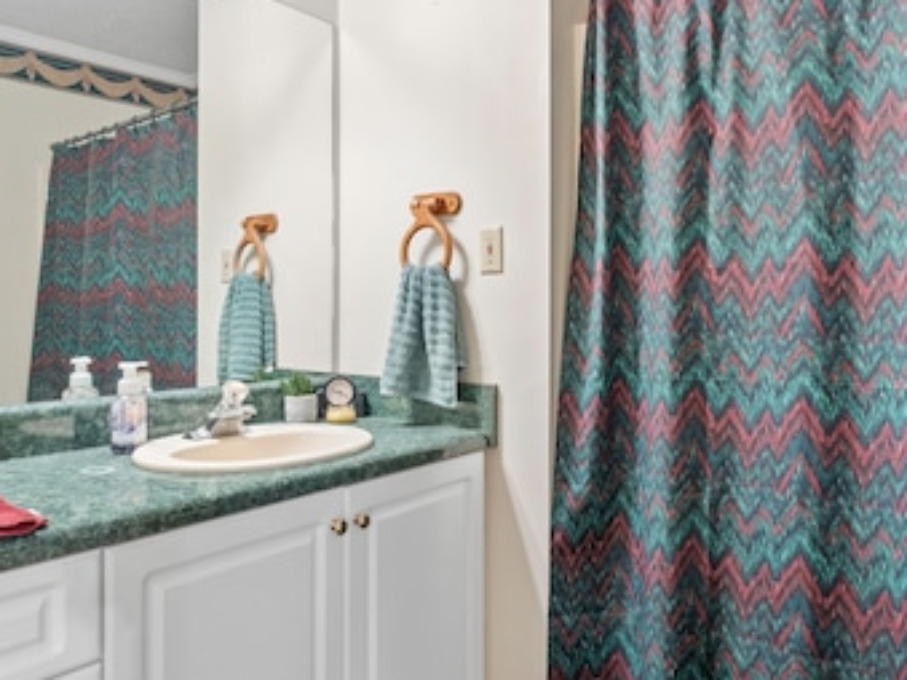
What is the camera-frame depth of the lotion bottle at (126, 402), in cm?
162.1
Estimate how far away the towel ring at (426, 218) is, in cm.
194.7
